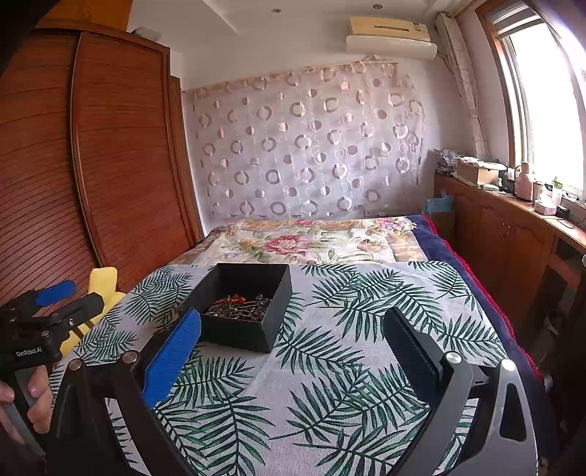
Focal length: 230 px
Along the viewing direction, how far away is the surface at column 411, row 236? 114.4 cm or so.
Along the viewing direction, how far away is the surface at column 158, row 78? 90.9 cm or so.
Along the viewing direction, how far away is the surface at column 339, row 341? 26.1 cm or so.
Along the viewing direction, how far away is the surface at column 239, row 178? 216.4 cm or so.
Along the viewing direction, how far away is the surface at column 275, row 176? 210.7 cm or so.
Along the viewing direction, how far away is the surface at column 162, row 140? 108.1 cm or so.
